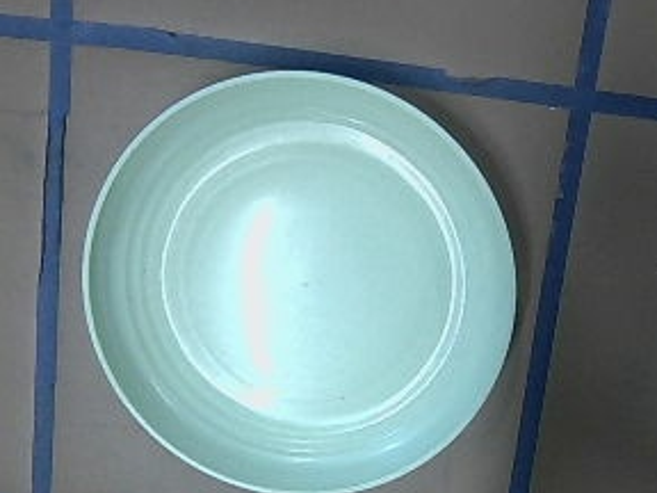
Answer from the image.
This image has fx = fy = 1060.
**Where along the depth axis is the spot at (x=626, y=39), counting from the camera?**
The range from the camera to the spot at (x=626, y=39) is 0.487 meters.

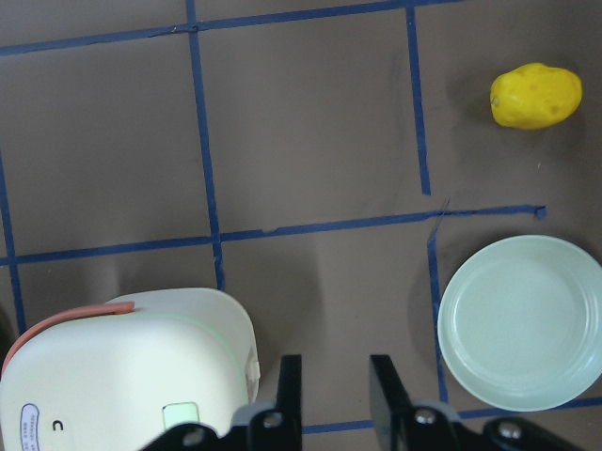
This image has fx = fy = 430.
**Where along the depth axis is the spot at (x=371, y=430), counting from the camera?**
The range from the camera to the spot at (x=371, y=430) is 0.513 meters.

